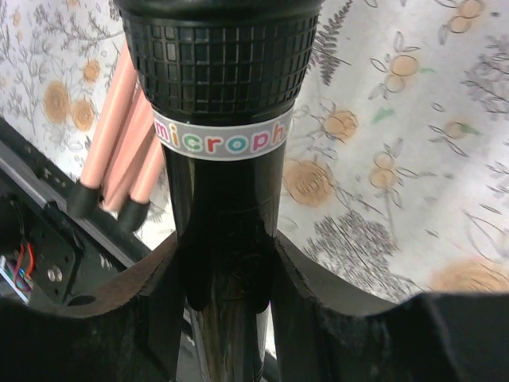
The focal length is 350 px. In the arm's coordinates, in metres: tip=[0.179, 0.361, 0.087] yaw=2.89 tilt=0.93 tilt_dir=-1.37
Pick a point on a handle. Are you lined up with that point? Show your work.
Handle: pixel (227, 207)
Where the gripper would land if it went straight down: (294, 215)
Error right in the image ~ 0.029 m, ignoring height (the point only appears left of the landing spot because of the viewpoint)
Error up in the image ~ 0.020 m
Image right, in the arm's axes = (cos(yaw), sin(yaw)) = (cos(2.89), sin(2.89)) = (-0.969, 0.249)
Image up, in the arm's axes = (-sin(yaw), cos(yaw)) = (-0.249, -0.969)
Move = error right * image right + error up * image up = 0.029 * (-0.969, 0.249) + 0.020 * (-0.249, -0.969) = (-0.033, -0.012) m
Target = tip + move = (0.179, 0.361) + (-0.033, -0.012) = (0.146, 0.349) m
Distance to move = sqrt((-0.033)**2 + (-0.012)**2) = 0.035 m
Lined up (within 0.02 m)? 0.035 >= 0.02, so no
